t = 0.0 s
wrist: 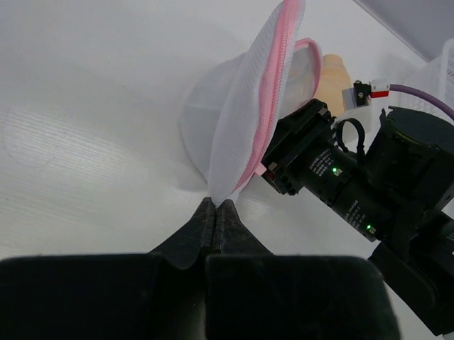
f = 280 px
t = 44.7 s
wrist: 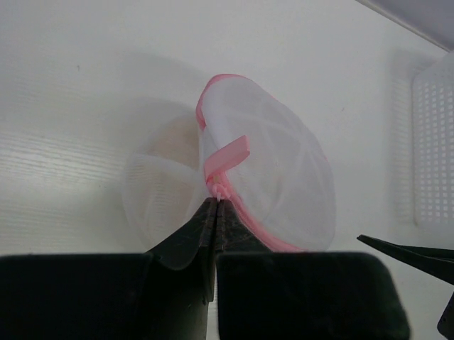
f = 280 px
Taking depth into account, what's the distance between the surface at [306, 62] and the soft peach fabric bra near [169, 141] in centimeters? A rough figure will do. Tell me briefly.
24 cm
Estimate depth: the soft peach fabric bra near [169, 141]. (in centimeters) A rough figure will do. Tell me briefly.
Approximately 32 cm.
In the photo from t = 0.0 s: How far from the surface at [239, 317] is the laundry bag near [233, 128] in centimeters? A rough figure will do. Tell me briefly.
I'd say 12 cm.
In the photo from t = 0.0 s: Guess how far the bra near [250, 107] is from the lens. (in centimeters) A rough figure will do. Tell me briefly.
Looks like 13 cm.
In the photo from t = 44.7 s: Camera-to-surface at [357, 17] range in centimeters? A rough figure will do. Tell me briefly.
Somewhere near 45 cm.
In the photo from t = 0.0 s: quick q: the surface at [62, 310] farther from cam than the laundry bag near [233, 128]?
no
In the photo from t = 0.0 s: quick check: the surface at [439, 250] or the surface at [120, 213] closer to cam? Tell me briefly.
It's the surface at [439, 250].
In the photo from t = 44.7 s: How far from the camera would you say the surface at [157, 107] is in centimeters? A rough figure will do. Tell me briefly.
32 cm, roughly.
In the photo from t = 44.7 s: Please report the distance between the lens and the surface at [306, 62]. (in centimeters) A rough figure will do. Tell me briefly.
Maybe 40 cm.
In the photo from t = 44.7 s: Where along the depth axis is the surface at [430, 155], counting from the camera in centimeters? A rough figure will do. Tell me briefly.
Around 45 cm.
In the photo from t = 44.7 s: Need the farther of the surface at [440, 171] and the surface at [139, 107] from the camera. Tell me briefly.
The surface at [440, 171], by depth.
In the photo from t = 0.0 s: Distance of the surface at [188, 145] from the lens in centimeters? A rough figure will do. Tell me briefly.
37 cm, roughly.
